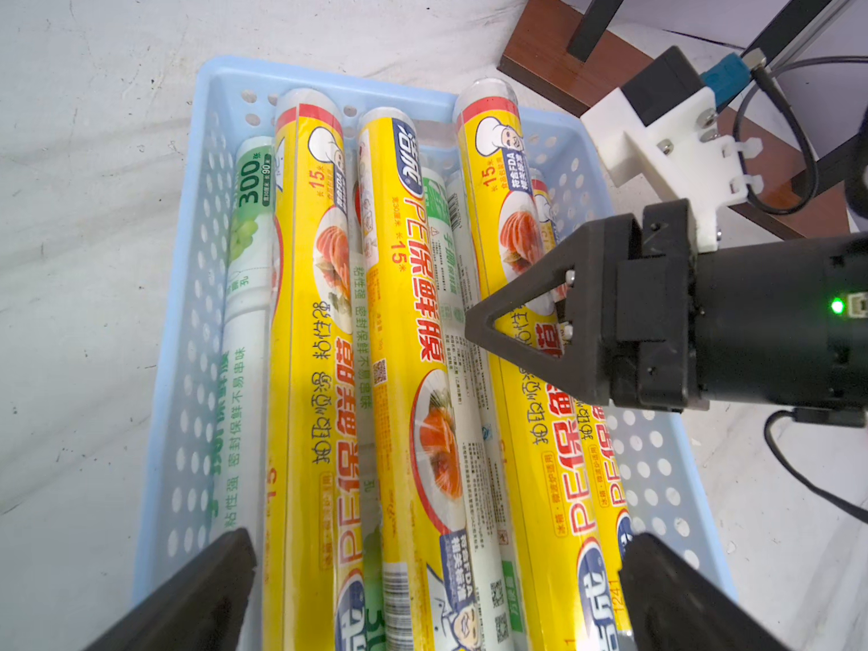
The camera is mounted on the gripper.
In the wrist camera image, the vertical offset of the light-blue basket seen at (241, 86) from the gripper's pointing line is 10.9 cm up.
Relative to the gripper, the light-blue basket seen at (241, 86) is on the left.
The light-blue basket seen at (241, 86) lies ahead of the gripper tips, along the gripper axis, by 20.1 cm.
